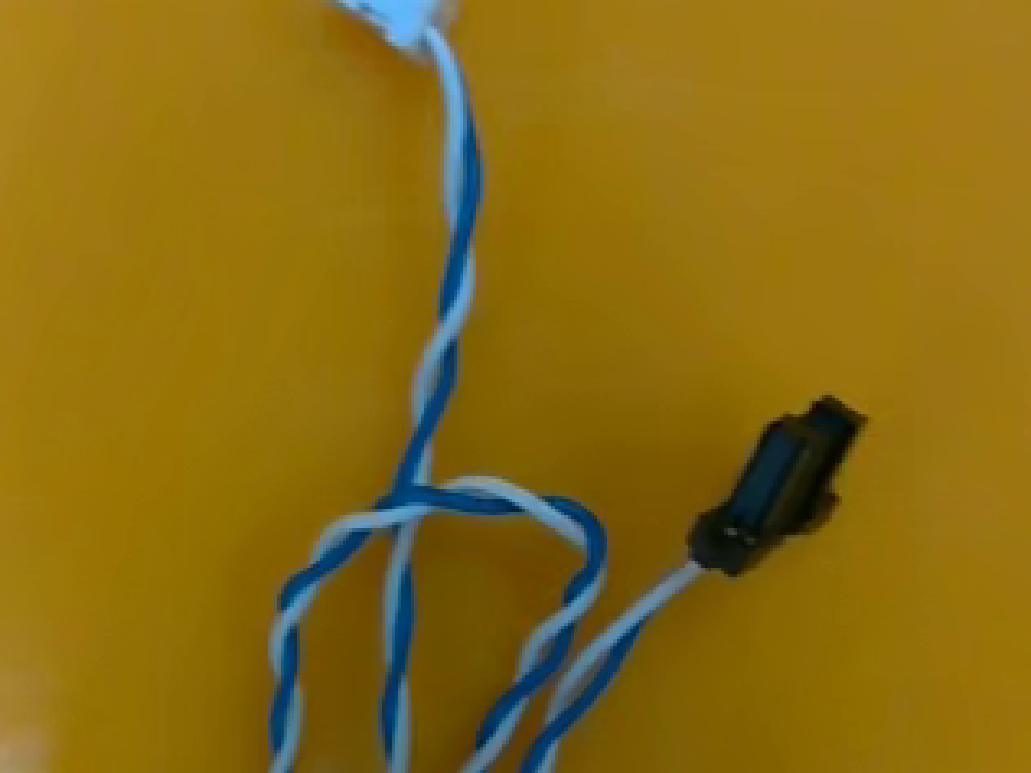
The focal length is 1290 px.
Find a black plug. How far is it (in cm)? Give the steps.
Position in the image: (794, 474)
Opposite edges: (721, 573), (845, 409)
Span in pixels = √((845 - 721)² + (573 - 409)²) = 206 px
Actual span ≈ 1.4 cm
Depth = focal length × actual span / span in pixels = 1290 × 1.4 / 206 = 8.8 cm
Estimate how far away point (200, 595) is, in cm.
10.3
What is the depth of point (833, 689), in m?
0.10
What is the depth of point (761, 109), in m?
0.09
